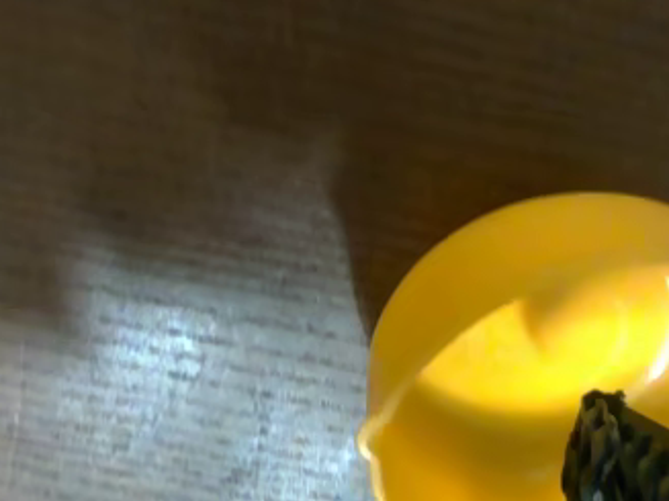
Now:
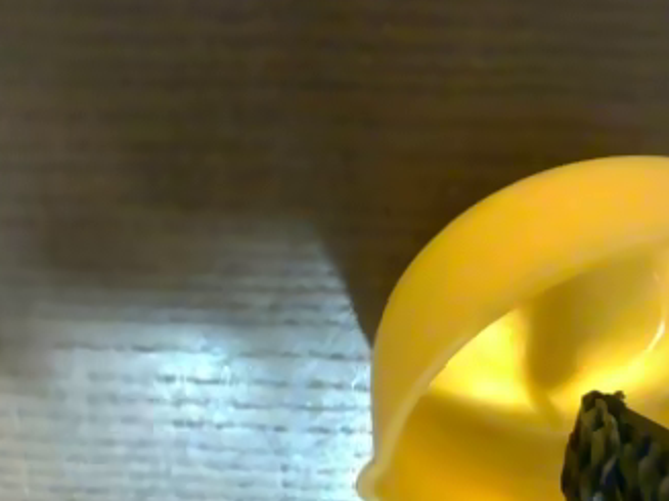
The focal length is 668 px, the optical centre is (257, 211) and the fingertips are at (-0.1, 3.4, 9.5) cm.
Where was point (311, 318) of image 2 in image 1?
[316, 296]
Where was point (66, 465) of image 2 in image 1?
[60, 399]
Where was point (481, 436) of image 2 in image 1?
[452, 426]
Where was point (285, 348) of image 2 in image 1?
[287, 320]
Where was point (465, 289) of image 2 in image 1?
[469, 286]
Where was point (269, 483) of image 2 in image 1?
[245, 444]
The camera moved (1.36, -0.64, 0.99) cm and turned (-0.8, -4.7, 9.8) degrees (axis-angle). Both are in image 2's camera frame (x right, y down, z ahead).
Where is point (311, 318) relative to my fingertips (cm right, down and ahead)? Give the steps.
Same point in image 1: (316, 296)
Lens distortion: small
Without the rotation = (316, 296) rotated by (0.8, 4.7, -9.8) degrees = (384, 271)
Parallax in x = 384 - 311 = 73 px
Pixels from centre = 384 - 257 = 127 px
Depth = (focal length * move right - pixels from centre * move ahead) / parallax = (668 * 1.36 - 127 * 0.99) / 73 = (908.48 - 125.73) / 73 = 782.75 / 73 = 10.7 cm
Right of the camera = (x - centre x) * depth / focal length = (311 - 257) * 10.7 / 668 = 0.9 cm
Down from the camera = (y - centre y) * depth / focal length = (318 - 211) * 10.7 / 668 = 1.7 cm
Offset = (right, down, depth) - fingertips = (0.9, 1.7, 10.7) - (-0.1, 3.4, 9.5) = (1.0, -1.7, 1.2) cm
Would closing now pinch that exact spot? no
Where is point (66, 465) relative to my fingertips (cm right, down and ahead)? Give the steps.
Same point in image 1: (60, 399)
Lens distortion: small
Without the rotation = (60, 399) rotated by (0.8, 4.7, -9.8) degrees = (152, 411)
Parallax in x = 152 - 66 = 86 px
Pixels from centre = 152 - 257 = -105 px
Depth = (focal length * move right - pixels from centre * move ahead) / parallax = (668 * 1.36 - (-105) * 0.99) / 86 = (908.48 - (-103.95)) / 86 = 1012.43 / 86 = 11.8 cm
Right of the camera = (x - centre x) * depth / focal length = (66 - 257) * 11.8 / 668 = -3.4 cm
Down from the camera = (y - centre y) * depth / focal length = (465 - 211) * 11.8 / 668 = 4.5 cm
Offset = (right, down, depth) - fingertips = (-3.4, 4.5, 11.8) - (-0.1, 3.4, 9.5) = (-3.3, 1.1, 2.3) cm
Would closing now pinch that exact spot? no
